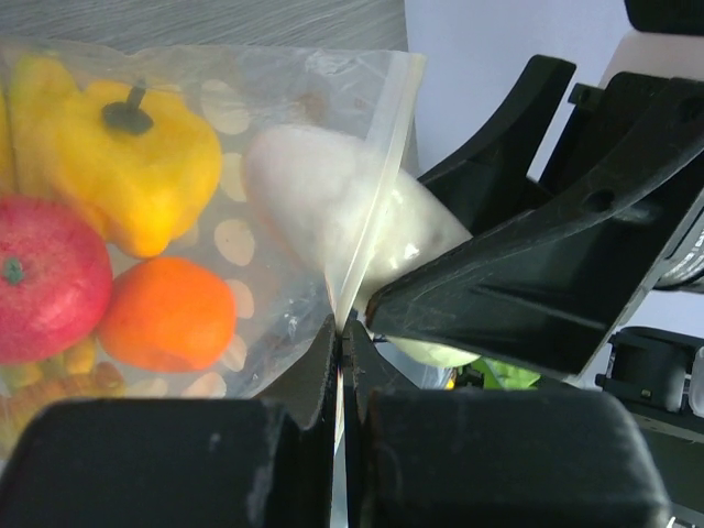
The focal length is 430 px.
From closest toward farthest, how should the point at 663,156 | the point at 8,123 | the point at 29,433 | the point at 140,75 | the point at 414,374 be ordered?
the point at 29,433 → the point at 663,156 → the point at 8,123 → the point at 140,75 → the point at 414,374

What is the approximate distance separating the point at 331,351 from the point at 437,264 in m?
0.053

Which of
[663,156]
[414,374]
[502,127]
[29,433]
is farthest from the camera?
[414,374]

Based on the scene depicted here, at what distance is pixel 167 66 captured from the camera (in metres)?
0.332

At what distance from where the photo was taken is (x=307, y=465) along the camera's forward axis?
5.2 cm

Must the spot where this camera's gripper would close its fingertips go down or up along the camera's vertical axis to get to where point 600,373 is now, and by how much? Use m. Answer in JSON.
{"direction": "down", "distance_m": 0.113}

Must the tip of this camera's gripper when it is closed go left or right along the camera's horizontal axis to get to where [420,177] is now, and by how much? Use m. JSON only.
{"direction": "right", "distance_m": 0.034}

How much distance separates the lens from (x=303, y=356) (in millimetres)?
103

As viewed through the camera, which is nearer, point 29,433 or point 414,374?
point 29,433

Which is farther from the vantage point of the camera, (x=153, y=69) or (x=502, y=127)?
(x=153, y=69)

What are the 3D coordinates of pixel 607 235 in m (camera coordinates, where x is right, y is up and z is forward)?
(0.085, 0.010, 0.142)

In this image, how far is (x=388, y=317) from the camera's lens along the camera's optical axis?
14.8cm

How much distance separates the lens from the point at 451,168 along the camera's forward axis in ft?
0.627

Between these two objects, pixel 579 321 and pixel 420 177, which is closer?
pixel 579 321

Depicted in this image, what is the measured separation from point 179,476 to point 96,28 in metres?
0.356

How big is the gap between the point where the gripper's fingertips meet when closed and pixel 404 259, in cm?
3.0

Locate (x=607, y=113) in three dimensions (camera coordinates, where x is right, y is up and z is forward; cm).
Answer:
(9.7, 5.8, 16.2)

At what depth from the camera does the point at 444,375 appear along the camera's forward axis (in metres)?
1.090

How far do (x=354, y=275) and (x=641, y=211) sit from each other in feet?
0.301

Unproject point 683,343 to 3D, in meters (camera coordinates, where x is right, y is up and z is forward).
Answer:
(0.367, -0.086, 0.474)

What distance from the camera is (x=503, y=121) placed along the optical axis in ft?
0.619

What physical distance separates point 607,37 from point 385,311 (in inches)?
23.75

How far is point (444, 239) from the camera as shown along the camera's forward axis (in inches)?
6.34

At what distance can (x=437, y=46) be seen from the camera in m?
0.664

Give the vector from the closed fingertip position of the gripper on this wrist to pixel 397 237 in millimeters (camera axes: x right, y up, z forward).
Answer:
(19, 29, 4)

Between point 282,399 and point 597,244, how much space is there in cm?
12.1

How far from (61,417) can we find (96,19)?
0.350 metres
